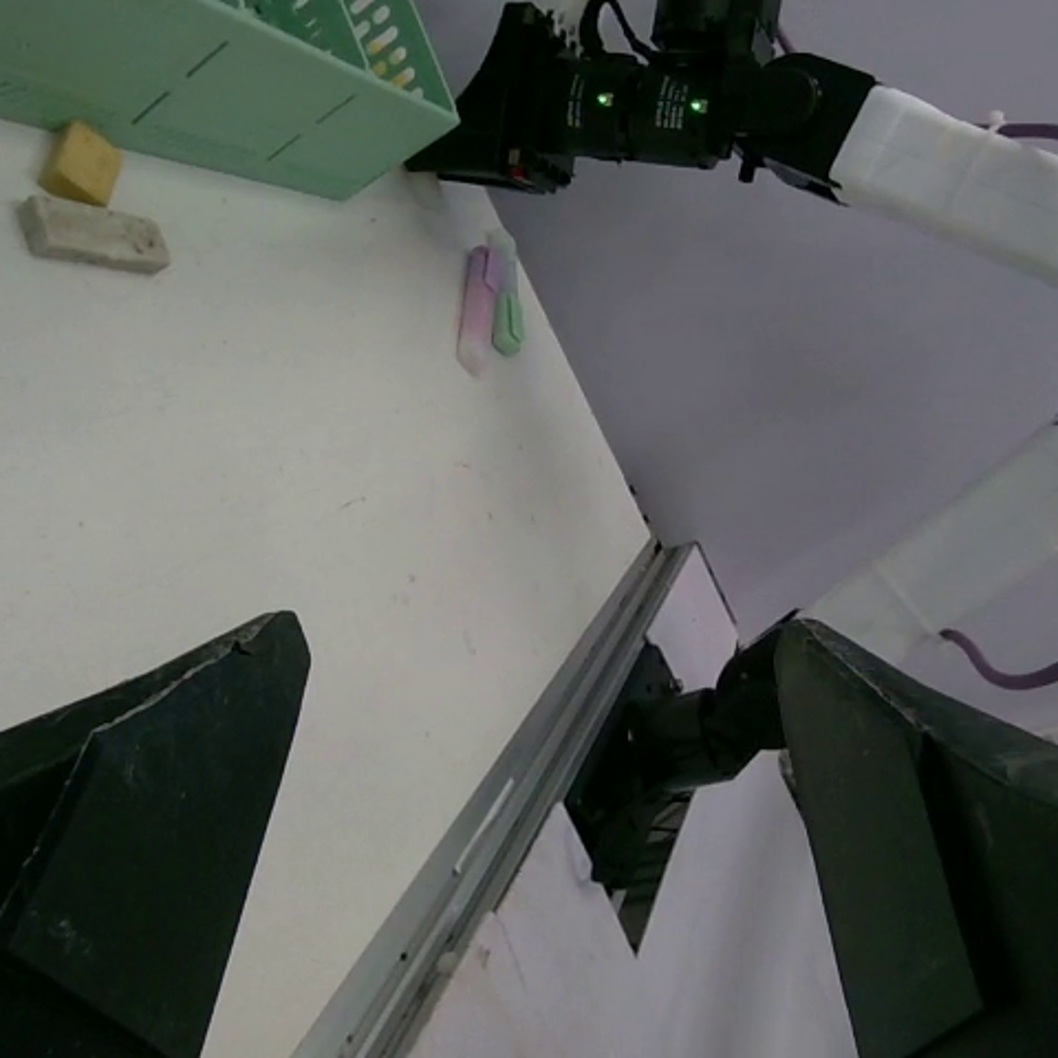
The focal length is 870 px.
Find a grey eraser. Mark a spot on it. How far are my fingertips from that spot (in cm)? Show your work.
Where the fingertips would meet: pixel (536, 635), depth ≈ 14.9 cm
Grey eraser: pixel (62, 230), depth ≈ 31.9 cm
Ahead = object depth - fingertip depth = 31.9 - 14.9 = 17.0 cm
Right of the fingertips ≈ -18.3 cm
Down from the fingertips ≈ -13.1 cm
Distance = √(ahead² + right² + down²) = √(17.0² + (-18.3)² + (-13.1)²) = 28.2 cm
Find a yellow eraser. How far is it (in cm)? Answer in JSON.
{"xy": [82, 166], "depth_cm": 33.4}
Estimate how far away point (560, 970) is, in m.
0.447
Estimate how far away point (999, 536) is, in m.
0.459
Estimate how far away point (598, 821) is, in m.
0.520
